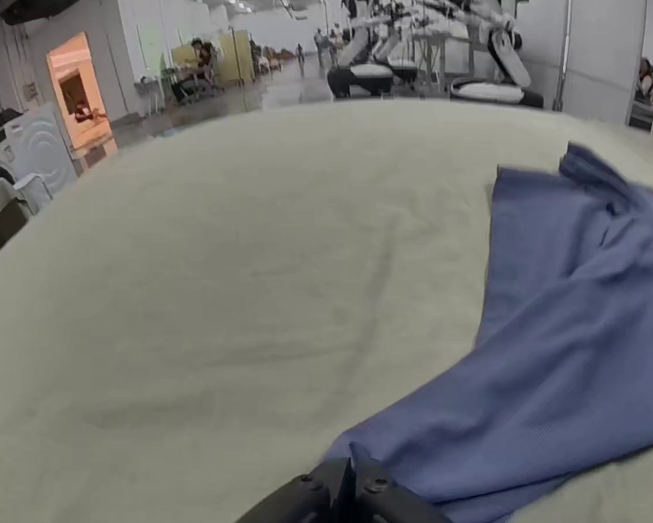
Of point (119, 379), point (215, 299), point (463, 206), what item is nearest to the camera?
point (119, 379)

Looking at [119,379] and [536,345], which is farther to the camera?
[119,379]

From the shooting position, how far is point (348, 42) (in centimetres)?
326.0

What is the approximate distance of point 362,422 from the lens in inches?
5.77

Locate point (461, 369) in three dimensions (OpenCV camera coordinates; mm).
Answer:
(72, 56, 158)

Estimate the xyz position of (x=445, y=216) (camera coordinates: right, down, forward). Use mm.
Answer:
(110, -45, 297)

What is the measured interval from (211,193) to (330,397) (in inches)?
13.11

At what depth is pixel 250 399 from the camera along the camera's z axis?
167 millimetres

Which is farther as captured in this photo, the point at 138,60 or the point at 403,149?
the point at 138,60

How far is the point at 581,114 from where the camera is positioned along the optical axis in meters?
2.350

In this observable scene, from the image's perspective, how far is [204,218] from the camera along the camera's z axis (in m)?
0.356

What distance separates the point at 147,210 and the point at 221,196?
0.114m

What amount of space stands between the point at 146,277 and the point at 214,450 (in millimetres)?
193

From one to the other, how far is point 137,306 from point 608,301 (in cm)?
36.2

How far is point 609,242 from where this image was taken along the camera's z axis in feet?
0.764

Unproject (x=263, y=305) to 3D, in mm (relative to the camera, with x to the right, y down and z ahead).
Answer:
(-44, 30, 227)

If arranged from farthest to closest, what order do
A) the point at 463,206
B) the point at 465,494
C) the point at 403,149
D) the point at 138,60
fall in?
the point at 138,60
the point at 403,149
the point at 463,206
the point at 465,494

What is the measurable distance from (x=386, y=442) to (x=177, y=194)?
1.415 ft

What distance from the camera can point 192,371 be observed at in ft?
0.616

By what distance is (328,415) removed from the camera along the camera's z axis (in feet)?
0.508

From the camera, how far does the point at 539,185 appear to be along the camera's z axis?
0.323m

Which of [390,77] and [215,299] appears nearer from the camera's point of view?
[215,299]

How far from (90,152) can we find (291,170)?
19.100 feet
